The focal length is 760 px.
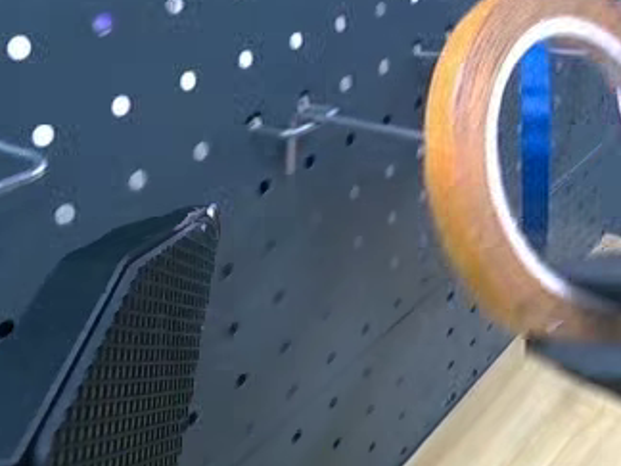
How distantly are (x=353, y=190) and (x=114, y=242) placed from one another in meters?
0.236

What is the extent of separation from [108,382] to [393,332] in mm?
322

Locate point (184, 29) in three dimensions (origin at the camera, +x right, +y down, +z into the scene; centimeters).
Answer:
(-3.8, -6.2, 23.1)

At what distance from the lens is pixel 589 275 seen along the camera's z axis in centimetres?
20.0

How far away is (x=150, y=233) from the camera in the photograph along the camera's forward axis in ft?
0.305

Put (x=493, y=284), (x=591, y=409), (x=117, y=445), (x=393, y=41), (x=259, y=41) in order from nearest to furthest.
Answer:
(x=117, y=445)
(x=493, y=284)
(x=259, y=41)
(x=393, y=41)
(x=591, y=409)

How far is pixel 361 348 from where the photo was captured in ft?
1.207

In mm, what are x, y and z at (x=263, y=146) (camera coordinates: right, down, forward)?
(-16, -31, 270)

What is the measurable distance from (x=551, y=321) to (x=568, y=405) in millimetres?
256

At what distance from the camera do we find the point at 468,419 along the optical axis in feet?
1.407

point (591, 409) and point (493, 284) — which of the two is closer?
point (493, 284)

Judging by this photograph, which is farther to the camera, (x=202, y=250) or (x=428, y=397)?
(x=428, y=397)

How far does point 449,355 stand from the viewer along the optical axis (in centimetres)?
43.7

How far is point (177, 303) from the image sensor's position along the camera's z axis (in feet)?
0.300

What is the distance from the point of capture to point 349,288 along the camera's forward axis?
0.345 m

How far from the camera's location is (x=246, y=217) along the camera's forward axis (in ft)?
0.900

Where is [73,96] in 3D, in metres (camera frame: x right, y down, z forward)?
(-0.064, -0.037, 0.212)

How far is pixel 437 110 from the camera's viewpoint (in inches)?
7.43

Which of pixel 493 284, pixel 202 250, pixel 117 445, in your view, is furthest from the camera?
pixel 493 284

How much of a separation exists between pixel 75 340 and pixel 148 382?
1.3cm

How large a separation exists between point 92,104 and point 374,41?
0.419 ft

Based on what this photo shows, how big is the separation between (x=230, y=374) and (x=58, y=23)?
0.151m
